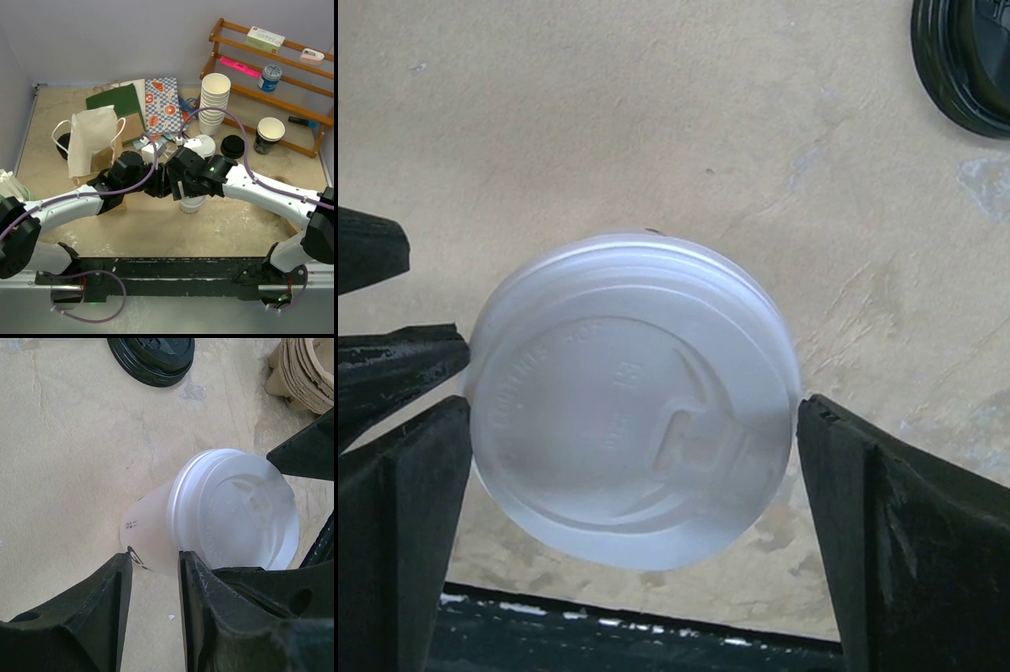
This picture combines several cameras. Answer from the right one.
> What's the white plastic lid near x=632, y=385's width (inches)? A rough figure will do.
3 in
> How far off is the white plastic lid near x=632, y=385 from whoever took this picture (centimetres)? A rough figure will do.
14 cm
